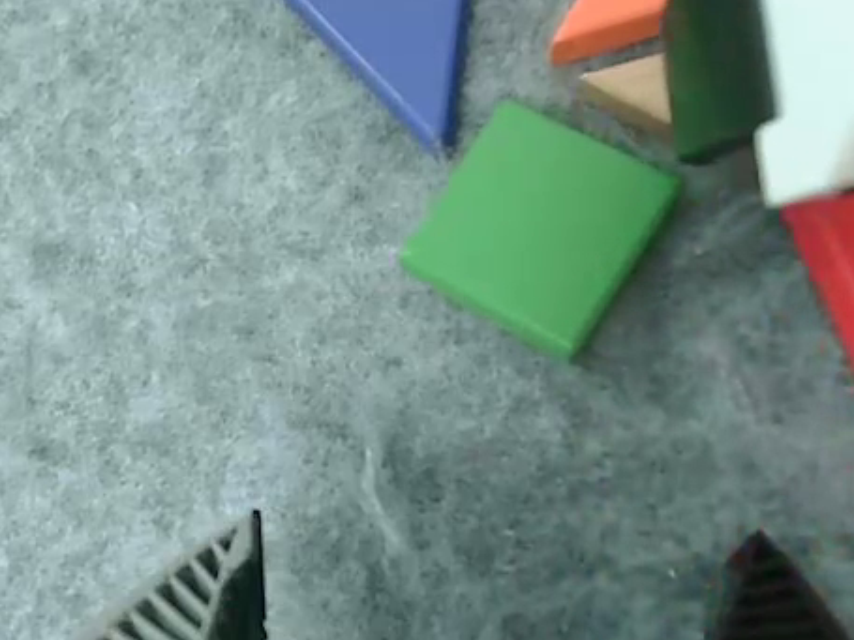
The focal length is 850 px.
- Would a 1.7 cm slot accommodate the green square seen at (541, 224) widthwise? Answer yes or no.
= no
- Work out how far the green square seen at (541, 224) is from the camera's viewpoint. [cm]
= 14.4
